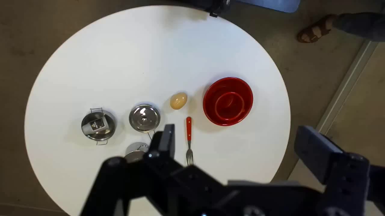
- How much is the width of the pot at (110,130) in cm?
- Roughly 10.0 centimetres.
- the depth at the pot at (110,130) in cm?
- Roughly 69.3 centimetres.
